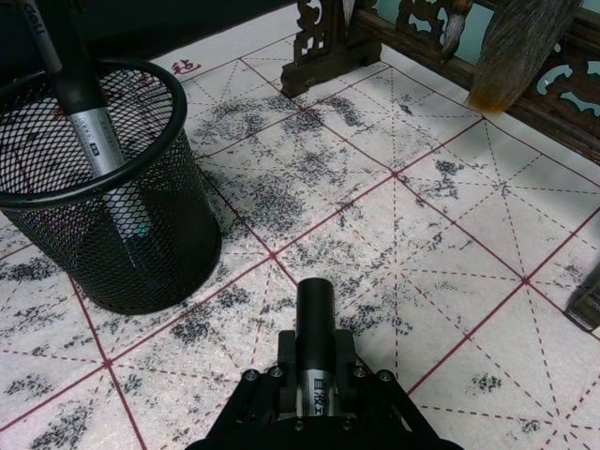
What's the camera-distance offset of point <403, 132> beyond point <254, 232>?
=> Subtracting the depth of point <254, 232> from that of point <403, 132> gives 5.0 centimeters.
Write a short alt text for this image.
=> A gripper holding a marker beside a mesh pen cup on a calligraphy practice mat.
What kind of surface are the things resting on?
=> A white mat with a red grid and dark ink marks
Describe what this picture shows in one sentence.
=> A black gripper holds a dark marker above a white gridded mat with faded ink marks, next to a black mesh cup with another marker in it and a carved wooden stand with hanging brushes.
